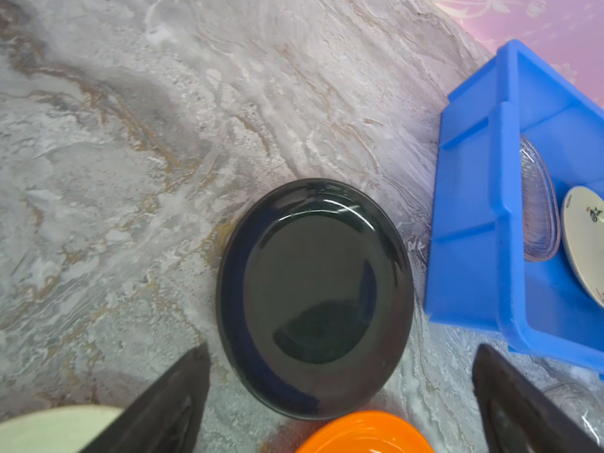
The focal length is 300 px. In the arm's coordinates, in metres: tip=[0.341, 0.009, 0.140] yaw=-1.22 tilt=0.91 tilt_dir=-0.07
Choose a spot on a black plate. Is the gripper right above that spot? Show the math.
Black plate: at (315, 285)
Going straight down, the gripper lands at: (251, 333)
Error right in the picture ≈ 0.046 m
Error up in the picture ≈ 0.028 m
Picture right, in the arm's axes = (cos(yaw), sin(yaw)) = (cos(-1.22), sin(-1.22)) = (0.344, -0.939)
Picture up, in the arm's axes = (-sin(yaw), cos(yaw)) = (0.939, 0.344)
Move = error right * picture right + error up * picture up = 0.046 * (0.344, -0.939) + 0.028 * (0.939, 0.344) = (0.042, -0.034) m
New position = tip + move = (0.341, 0.009) + (0.042, -0.034) = (0.383, -0.025) m
Length of the move = sqrt(0.042^2 + (-0.034)^2) = 0.054 m
Lined up (within 0.02 m)? 0.054 >= 0.02, so no
